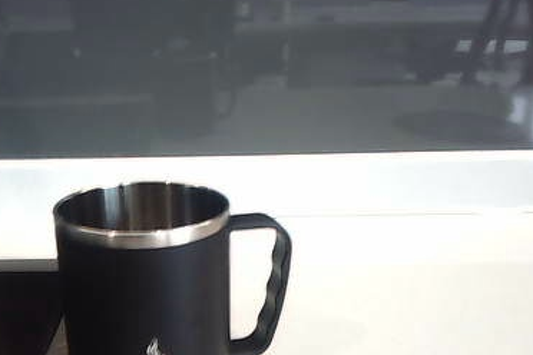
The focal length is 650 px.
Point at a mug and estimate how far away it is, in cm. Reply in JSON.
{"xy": [145, 245], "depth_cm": 27.4}
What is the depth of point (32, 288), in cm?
49.9
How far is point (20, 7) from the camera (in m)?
0.577
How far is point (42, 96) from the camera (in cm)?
60.7
